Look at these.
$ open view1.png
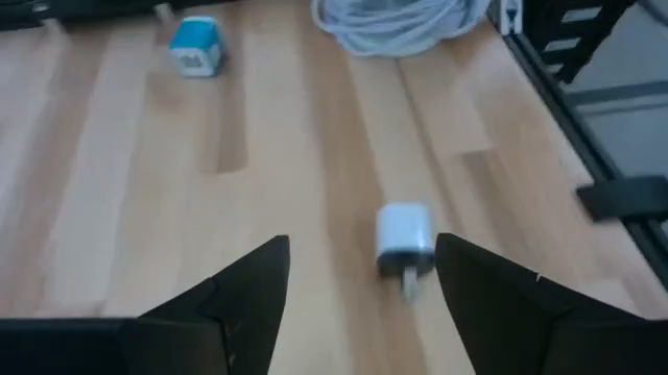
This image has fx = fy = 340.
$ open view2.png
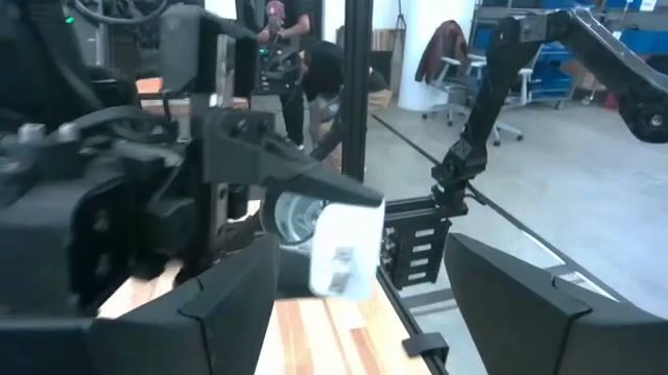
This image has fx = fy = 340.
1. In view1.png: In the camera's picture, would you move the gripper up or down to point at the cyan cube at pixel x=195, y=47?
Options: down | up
up
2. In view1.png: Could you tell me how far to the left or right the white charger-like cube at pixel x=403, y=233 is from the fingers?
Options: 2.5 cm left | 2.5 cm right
2.5 cm right
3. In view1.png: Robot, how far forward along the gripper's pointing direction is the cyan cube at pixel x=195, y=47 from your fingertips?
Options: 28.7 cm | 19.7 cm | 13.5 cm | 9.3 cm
19.7 cm
